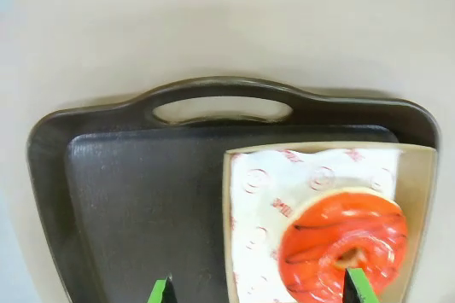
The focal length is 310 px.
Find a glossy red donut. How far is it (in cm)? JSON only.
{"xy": [350, 229], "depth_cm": 18.6}
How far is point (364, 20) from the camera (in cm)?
18.7
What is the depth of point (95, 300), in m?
0.240
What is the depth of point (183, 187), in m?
0.214
